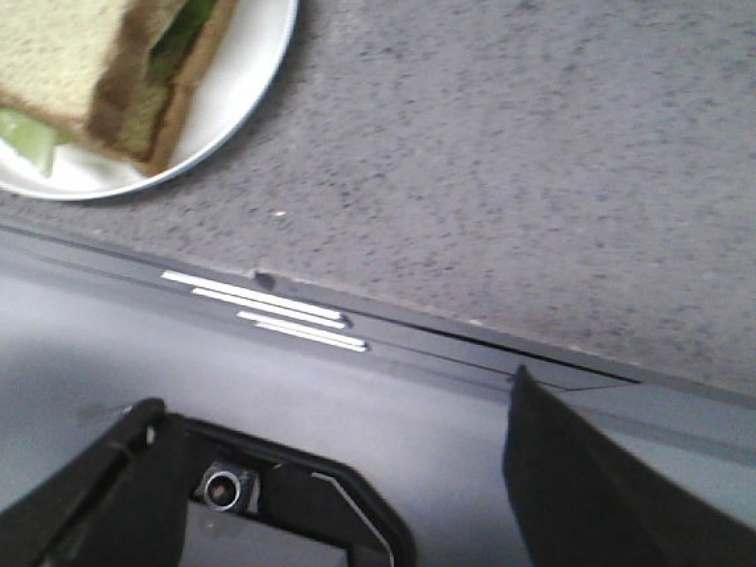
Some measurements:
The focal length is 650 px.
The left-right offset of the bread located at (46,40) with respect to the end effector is 108 mm to the left.
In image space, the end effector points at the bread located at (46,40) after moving up.
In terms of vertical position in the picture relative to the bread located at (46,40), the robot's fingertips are further down.
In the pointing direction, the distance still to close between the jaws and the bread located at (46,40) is 157 mm.
